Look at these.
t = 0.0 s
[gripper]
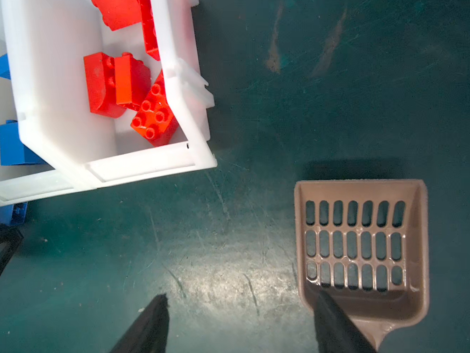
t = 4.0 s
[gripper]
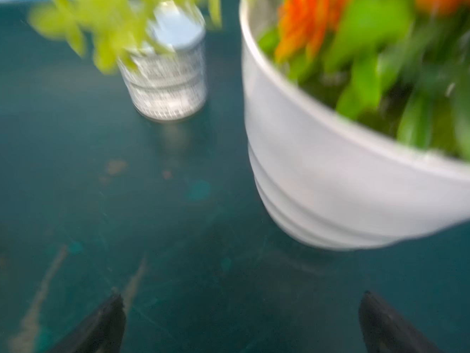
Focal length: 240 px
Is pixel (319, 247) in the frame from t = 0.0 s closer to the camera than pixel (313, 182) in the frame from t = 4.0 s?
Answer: no
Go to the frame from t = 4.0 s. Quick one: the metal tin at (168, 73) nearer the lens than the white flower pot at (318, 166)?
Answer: no
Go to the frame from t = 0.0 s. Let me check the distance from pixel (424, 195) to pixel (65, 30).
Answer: 30.7 cm
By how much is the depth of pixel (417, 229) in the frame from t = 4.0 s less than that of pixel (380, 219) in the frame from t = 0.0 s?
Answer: 10.5 cm
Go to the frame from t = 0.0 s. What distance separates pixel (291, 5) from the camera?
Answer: 20.5 cm
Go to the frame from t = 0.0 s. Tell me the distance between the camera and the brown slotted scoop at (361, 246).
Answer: 19.7 cm
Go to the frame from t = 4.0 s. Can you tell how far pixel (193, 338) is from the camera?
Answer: 13.5 cm
